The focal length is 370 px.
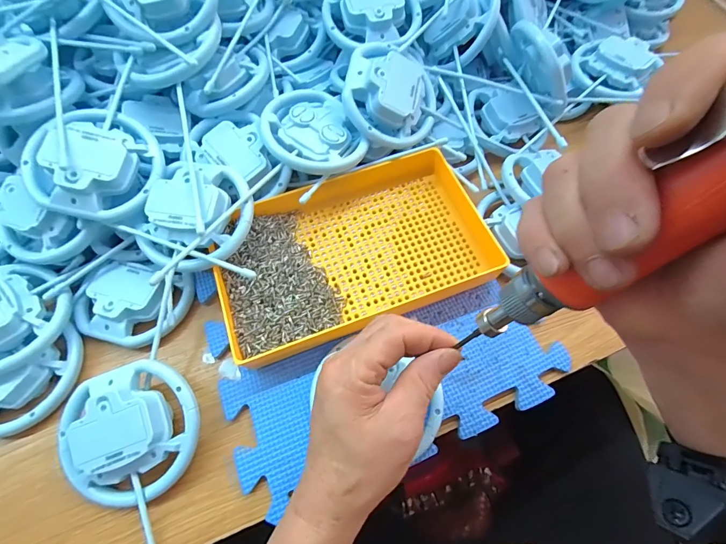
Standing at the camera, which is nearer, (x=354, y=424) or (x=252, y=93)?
(x=354, y=424)

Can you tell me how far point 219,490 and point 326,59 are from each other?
17.85 inches

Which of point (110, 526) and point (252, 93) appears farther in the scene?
point (252, 93)

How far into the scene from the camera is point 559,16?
505mm

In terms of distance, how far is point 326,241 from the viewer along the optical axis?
362 millimetres

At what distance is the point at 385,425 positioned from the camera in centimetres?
19.1

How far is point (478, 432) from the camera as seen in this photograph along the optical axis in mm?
294

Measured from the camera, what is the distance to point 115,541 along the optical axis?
0.899 ft

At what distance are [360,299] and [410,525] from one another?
29.1cm

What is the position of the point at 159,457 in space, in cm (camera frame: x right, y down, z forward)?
(-14.9, 13.6, 26.9)

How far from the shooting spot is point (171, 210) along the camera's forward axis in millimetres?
305

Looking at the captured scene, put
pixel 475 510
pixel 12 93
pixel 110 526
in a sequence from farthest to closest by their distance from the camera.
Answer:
1. pixel 475 510
2. pixel 12 93
3. pixel 110 526

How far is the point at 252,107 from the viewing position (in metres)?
0.38

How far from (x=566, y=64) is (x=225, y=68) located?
1.142 feet

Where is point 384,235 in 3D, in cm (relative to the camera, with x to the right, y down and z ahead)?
(2.2, -3.6, 36.4)

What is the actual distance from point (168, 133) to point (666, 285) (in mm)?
402

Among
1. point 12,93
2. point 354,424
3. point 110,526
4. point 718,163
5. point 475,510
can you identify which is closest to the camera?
point 718,163

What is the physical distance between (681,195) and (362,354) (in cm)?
14.8

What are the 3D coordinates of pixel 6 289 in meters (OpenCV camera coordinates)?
(-0.295, 0.015, 0.304)

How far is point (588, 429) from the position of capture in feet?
1.52

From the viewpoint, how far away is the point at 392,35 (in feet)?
1.27

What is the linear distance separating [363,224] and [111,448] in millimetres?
272

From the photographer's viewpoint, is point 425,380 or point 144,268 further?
point 144,268
